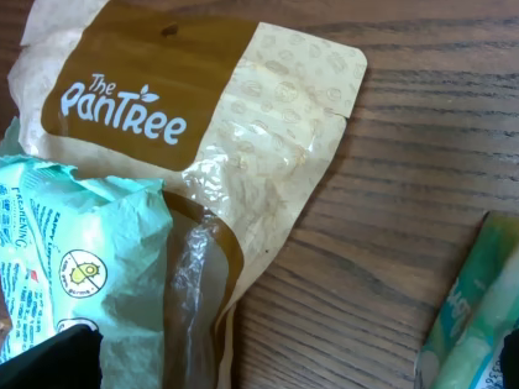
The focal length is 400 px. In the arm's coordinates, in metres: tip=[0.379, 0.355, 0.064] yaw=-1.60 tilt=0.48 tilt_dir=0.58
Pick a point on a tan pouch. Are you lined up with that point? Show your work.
Tan pouch: pixel (200, 103)
Spot straight below the gripper: (362, 281)
Gap right in the picture ~ -0.050 m
Gap up in the picture ~ 0.067 m
Picture right, in the arm's axes = (cos(yaw), sin(yaw)) = (cos(-1.60), sin(-1.60)) = (-0.029, -1.000)
Picture up, in the arm's axes = (-sin(yaw), cos(yaw)) = (1.000, -0.029)
Move = gap right * picture right + gap up * picture up = -0.050 * (-0.029, -1.000) + 0.067 * (1.000, -0.029) = (0.068, 0.048) m
Target = tip + move = (0.379, 0.355) + (0.068, 0.048) = (0.447, 0.403) m
Distance to move = sqrt(0.068**2 + 0.048**2) = 0.083 m
Lined up (within 0.02 m)? 0.083 >= 0.02, so no
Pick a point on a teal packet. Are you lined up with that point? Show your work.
Teal packet: pixel (80, 229)
Spot straight below the gripper: (362, 281)
Gap right in the picture ~ -0.059 m
Gap up in the picture ~ 0.027 m
Picture right, in the arm's axes = (cos(yaw), sin(yaw)) = (cos(-1.60), sin(-1.60)) = (-0.029, -1.000)
Picture up, in the arm's axes = (-sin(yaw), cos(yaw)) = (1.000, -0.029)
Move = gap right * picture right + gap up * picture up = -0.059 * (-0.029, -1.000) + 0.027 * (1.000, -0.029) = (0.029, 0.058) m
Target = tip + move = (0.379, 0.355) + (0.029, 0.058) = (0.408, 0.413) m
Distance to move = sqrt(0.029**2 + 0.058**2) = 0.065 m
Lined up (within 0.02 m)? 0.065 >= 0.02, so no
